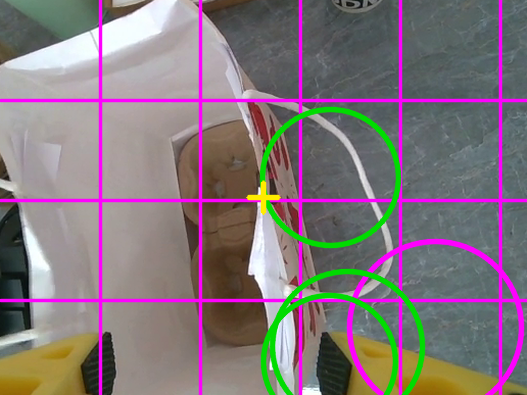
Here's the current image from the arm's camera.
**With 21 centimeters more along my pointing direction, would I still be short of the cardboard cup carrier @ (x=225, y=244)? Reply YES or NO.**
YES

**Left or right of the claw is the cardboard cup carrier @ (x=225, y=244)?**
right

